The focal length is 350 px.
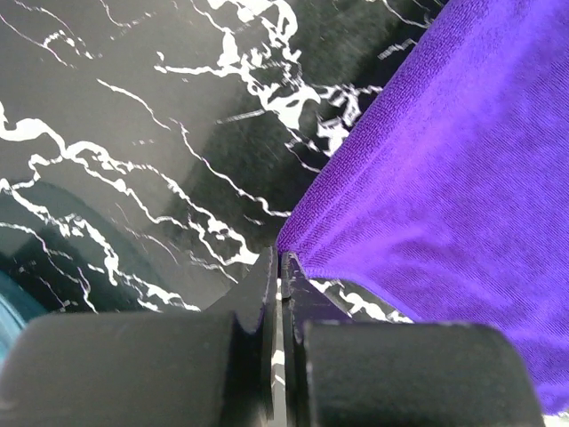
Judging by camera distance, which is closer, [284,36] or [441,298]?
[284,36]

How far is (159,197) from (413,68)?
17.0 cm

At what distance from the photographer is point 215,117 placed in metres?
0.220

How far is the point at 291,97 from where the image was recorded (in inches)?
8.47

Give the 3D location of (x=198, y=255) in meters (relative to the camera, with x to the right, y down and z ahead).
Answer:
(-0.060, 0.027, 0.238)

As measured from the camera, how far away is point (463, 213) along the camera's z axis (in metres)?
0.223

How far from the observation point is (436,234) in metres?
0.225

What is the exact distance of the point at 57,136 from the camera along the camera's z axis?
0.745 ft

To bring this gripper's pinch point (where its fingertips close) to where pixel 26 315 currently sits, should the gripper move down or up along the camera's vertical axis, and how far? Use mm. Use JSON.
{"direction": "down", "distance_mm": 45}

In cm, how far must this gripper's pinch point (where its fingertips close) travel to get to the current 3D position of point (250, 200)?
8.8

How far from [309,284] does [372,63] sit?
16.1 centimetres

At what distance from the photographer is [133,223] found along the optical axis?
0.774 ft

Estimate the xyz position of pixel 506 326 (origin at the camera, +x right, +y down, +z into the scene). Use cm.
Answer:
(15.2, 7.5, 23.6)

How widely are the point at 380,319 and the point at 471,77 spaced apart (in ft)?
0.537

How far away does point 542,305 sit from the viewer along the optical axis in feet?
0.758

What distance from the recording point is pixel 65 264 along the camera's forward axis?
244 mm

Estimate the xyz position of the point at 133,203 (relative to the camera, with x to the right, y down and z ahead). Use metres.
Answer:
(-0.103, -0.009, 0.233)

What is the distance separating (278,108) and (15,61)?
171 mm

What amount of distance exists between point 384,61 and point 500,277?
160 mm

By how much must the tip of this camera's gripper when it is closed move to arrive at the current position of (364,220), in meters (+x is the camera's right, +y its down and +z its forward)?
(0.052, -0.017, 0.070)

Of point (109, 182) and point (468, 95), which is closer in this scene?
point (468, 95)

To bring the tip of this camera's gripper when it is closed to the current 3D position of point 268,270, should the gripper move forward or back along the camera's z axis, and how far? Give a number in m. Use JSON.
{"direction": "back", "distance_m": 0.034}

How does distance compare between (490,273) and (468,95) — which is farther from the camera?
(490,273)

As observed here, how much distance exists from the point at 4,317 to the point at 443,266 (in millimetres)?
278

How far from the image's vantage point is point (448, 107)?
0.677 ft
